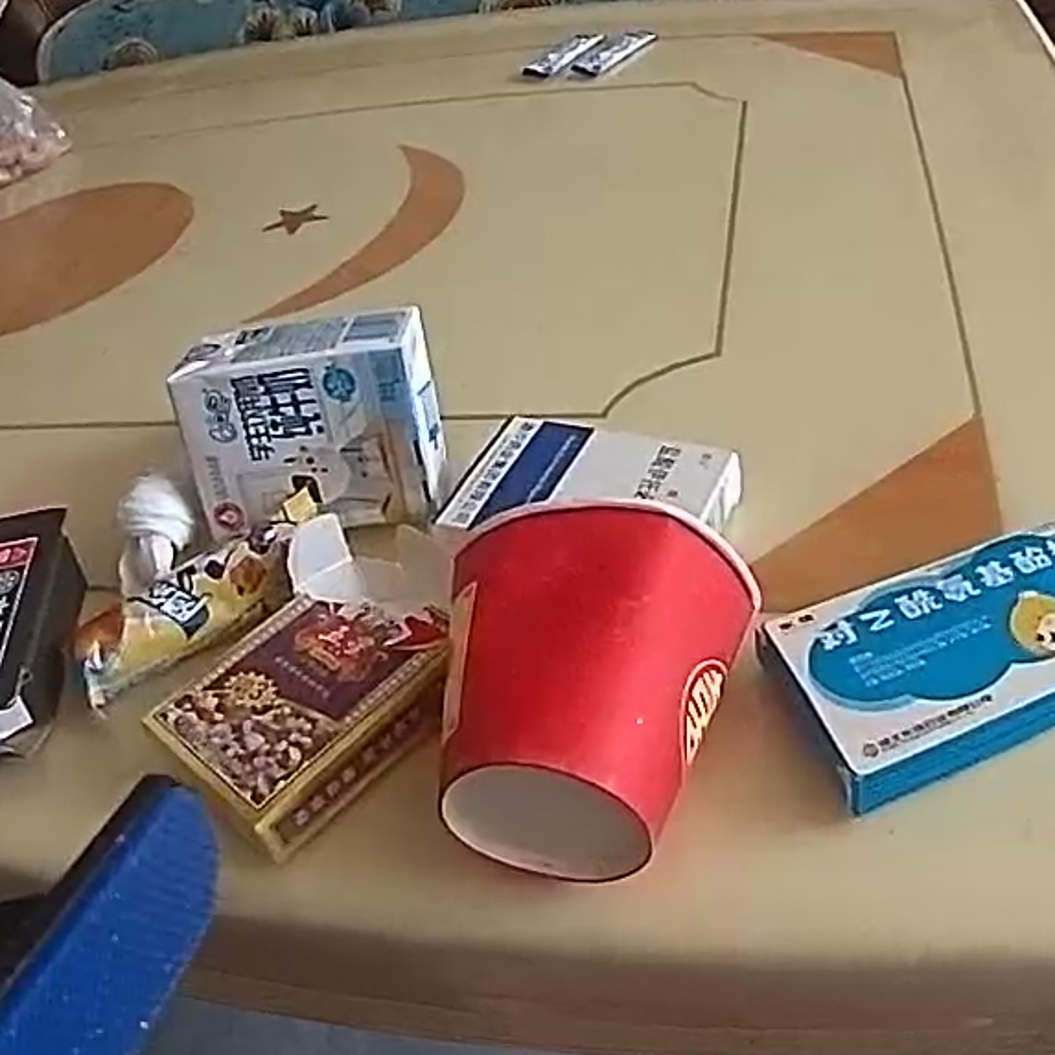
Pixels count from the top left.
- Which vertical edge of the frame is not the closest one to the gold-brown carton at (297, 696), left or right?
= right
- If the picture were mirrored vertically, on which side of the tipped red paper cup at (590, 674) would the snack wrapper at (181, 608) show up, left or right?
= left
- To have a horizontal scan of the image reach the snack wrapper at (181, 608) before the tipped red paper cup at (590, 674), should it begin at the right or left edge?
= left
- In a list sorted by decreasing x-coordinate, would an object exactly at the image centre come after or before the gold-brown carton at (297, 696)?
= before
